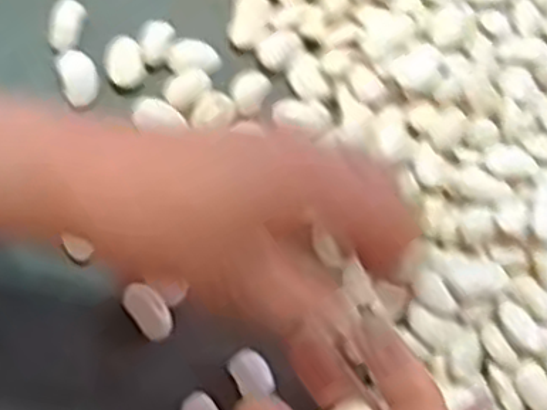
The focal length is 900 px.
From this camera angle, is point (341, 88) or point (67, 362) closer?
point (67, 362)

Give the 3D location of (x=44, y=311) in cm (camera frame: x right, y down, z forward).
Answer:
(-10.0, 4.7, 38.8)

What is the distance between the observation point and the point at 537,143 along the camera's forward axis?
0.430 m

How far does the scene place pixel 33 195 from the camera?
0.884 ft

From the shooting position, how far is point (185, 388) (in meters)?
0.388

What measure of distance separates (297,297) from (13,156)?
99mm

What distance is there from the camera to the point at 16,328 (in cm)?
38.3

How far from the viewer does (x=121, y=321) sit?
39.4 centimetres

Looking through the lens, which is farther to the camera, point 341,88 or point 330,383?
point 341,88

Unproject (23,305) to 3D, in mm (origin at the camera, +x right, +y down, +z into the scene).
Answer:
(-109, 45, 386)

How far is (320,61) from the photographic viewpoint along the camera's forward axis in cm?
43.3

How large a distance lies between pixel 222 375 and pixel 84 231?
5.38 inches

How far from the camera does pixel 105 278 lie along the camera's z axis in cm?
39.6

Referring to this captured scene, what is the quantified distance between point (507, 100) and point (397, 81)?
0.163ft

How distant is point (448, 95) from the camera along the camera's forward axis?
0.424 meters

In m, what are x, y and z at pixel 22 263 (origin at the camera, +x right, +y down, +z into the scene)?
(-0.110, 0.026, 0.388)

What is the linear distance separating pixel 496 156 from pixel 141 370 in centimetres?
18.3

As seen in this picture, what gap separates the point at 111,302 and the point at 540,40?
0.768 feet

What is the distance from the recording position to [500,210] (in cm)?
41.4

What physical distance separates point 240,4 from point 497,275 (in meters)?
0.170
